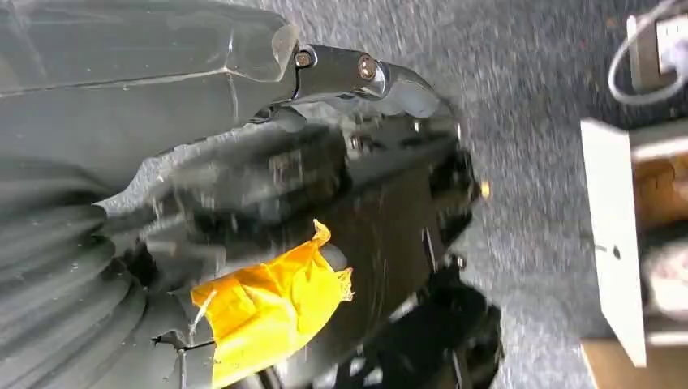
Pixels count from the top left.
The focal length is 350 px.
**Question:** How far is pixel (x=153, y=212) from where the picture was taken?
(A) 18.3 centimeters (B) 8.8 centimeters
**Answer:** A

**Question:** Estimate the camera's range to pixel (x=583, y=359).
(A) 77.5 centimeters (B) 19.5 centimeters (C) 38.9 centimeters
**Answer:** A

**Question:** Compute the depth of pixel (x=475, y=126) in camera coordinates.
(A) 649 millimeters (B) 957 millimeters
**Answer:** A

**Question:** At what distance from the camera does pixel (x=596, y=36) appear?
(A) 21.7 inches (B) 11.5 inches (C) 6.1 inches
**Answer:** A

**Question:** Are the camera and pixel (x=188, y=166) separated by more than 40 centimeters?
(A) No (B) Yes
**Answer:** A

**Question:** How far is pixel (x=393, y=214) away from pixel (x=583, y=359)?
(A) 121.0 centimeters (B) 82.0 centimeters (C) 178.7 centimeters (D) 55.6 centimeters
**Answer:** B

